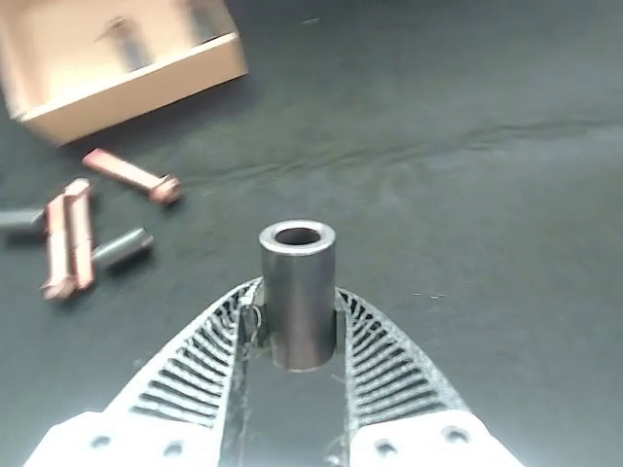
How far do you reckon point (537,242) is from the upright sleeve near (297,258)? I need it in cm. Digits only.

24.8

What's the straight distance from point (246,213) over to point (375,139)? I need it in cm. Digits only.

11.3

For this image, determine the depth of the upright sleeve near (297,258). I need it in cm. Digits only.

11.5

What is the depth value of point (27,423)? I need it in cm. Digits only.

28.0

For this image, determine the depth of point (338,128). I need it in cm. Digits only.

34.2

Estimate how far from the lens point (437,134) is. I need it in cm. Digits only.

33.7

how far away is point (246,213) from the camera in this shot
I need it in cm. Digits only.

32.1

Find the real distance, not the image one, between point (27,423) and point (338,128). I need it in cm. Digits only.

29.1

